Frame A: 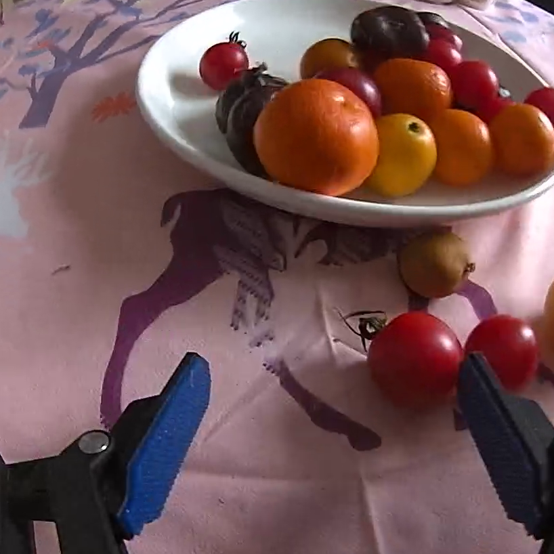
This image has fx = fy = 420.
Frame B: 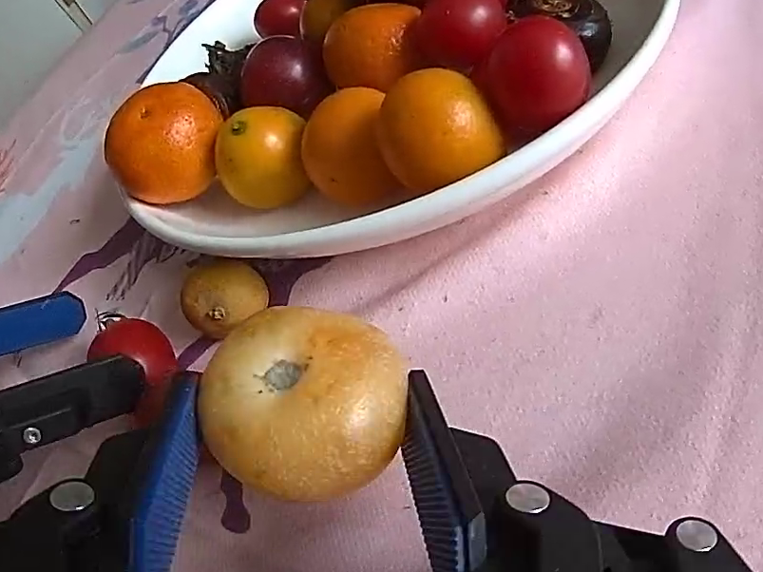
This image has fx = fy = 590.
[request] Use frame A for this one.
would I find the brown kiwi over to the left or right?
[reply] right
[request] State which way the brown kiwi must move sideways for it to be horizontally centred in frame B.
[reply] right
